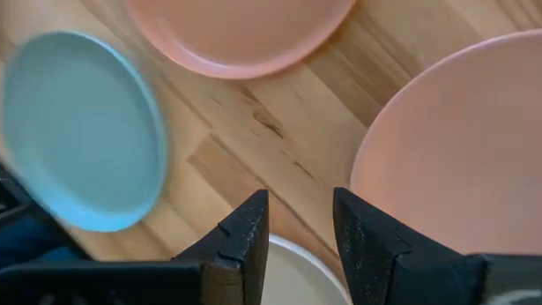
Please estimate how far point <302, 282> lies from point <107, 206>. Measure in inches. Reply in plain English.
The distance of point <302, 282> from point <107, 206> is about 8.4 inches.
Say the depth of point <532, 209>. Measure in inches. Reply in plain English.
Point <532, 209> has a depth from the camera of 7.5 inches.
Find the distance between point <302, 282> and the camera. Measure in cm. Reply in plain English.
Point <302, 282> has a depth from the camera of 25.6 centimeters.
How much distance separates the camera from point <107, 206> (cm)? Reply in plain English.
The z-distance from the camera to point <107, 206> is 29.9 centimeters.
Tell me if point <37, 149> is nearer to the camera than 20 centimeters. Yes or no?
no
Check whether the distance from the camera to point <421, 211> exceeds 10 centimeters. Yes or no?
yes
